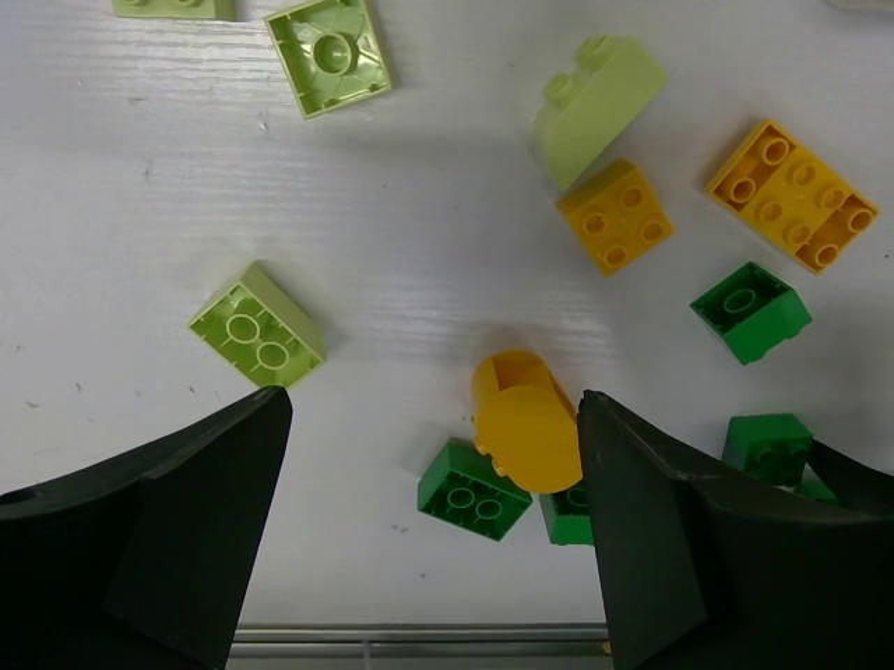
<question>Which way would you flick the dark green brick seen at x=566, y=515, left or right from the camera's view, to widen its gap to the small green brick seen at x=752, y=310? Format: JSON</question>
<answer>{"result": "left"}</answer>
<question>If I push the small green brick seen at x=752, y=310 from its left side, will it move toward the centre or away from the centre of the photo? Format: JSON</question>
<answer>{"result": "away from the centre"}</answer>
